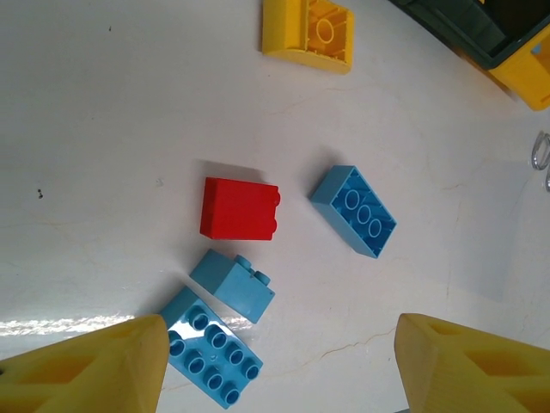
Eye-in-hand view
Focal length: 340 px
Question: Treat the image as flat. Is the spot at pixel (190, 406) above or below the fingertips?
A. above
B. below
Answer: B.

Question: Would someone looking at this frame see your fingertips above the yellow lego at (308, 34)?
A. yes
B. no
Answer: B.

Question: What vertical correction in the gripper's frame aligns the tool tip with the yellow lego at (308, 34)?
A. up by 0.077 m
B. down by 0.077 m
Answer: A.

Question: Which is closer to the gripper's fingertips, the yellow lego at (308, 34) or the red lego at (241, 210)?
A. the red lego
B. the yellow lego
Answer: A.

